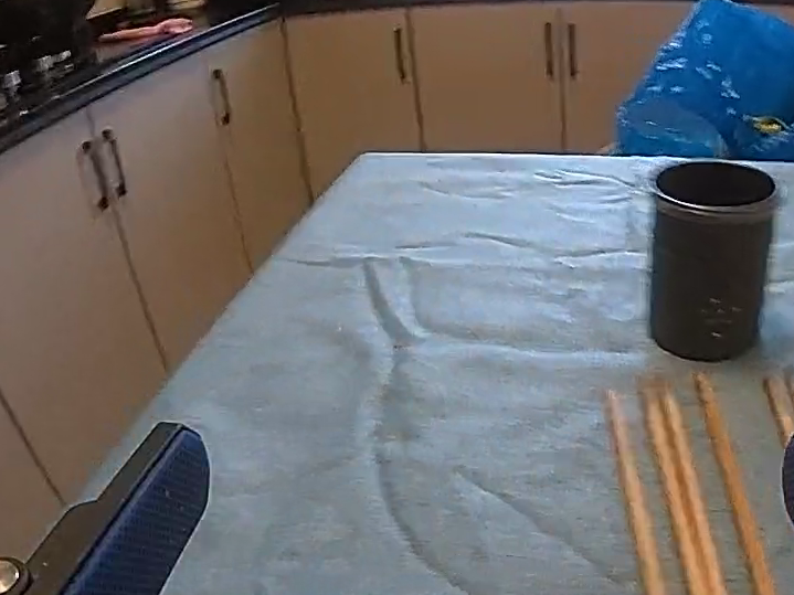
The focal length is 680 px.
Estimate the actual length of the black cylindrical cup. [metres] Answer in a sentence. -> The longest measurement of the black cylindrical cup is around 0.123 metres.
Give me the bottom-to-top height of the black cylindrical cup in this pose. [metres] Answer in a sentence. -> In this pose, the height of the black cylindrical cup is 0.099 metres.
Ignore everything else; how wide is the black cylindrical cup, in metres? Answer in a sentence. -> For the black cylindrical cup, the width is 0.068 metres.
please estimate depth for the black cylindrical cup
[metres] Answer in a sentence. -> Seen from the camera, the black cylindrical cup lies at a depth of 0.356 metres.
